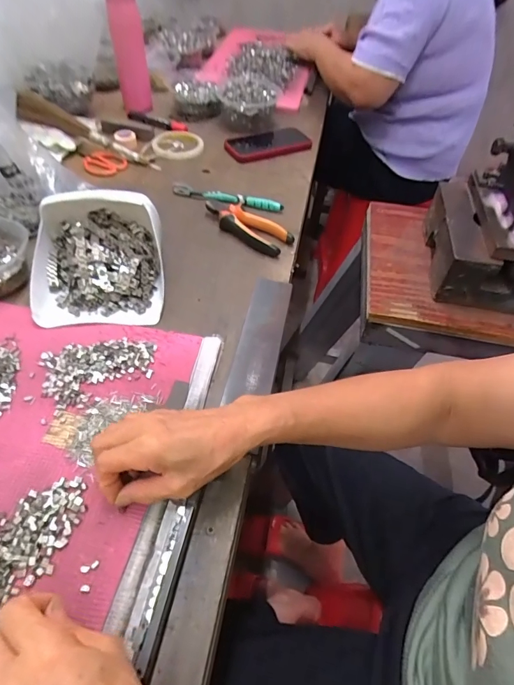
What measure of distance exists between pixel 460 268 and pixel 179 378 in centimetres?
40.1

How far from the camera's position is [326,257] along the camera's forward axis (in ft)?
5.841

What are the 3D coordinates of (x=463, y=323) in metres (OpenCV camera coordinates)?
(0.291, -0.026, 0.572)

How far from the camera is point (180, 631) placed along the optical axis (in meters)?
0.305

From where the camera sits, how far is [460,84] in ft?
3.197

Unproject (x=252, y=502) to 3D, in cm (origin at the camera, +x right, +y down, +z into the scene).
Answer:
(-1.2, 39.8, 100.9)

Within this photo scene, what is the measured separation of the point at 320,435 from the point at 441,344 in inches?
12.90

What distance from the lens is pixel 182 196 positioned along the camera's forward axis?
26.54 inches

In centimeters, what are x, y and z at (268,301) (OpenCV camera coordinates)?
(1.5, -5.2, 51.4)

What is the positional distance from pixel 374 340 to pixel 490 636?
0.405m

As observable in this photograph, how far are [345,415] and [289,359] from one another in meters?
0.819

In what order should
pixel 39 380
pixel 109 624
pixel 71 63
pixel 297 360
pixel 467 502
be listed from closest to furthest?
pixel 109 624 → pixel 39 380 → pixel 467 502 → pixel 71 63 → pixel 297 360

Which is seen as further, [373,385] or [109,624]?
[373,385]

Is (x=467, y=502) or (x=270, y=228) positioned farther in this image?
(x=270, y=228)

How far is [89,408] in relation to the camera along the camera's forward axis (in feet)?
1.335

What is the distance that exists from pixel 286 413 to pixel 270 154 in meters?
0.618

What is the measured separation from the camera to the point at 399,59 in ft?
3.072

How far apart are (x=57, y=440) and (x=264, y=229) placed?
40.5 cm

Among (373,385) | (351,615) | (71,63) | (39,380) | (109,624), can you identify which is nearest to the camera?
(109,624)

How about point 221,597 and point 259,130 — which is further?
point 259,130

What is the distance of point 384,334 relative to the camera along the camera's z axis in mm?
605

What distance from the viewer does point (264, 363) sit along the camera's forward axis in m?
0.461

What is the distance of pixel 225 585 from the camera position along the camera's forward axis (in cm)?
32.9
